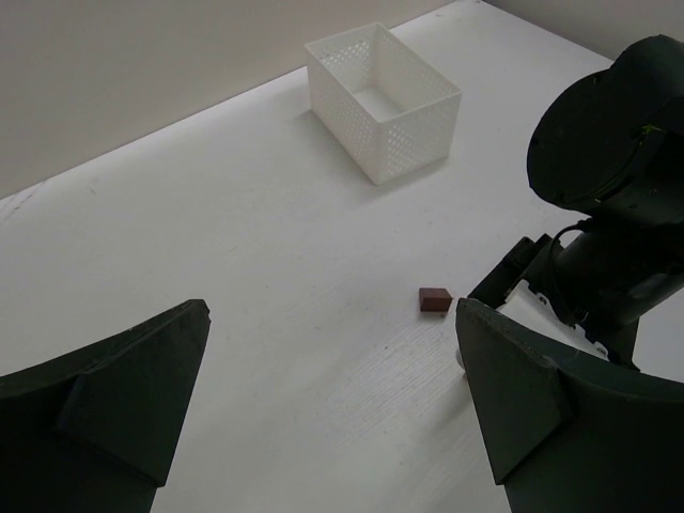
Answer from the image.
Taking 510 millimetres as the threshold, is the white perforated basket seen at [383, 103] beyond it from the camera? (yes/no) Yes
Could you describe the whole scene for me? A pale tabletop or similar surface stretches out beside a plain wall, with a white container near the back and a little reddish-brown piece lying nearer the middle. Two dark jaws reach in from the lower corners, and some black mechanical equipment comes in from the right.
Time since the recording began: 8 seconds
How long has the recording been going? The recording has been going for 8 seconds.
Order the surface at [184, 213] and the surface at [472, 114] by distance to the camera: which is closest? surface at [184, 213]
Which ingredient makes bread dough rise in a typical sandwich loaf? Yeast
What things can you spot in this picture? Basket, small block, dark gripper jaws, black machinery, white surface
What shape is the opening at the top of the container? The opening is rectangular.
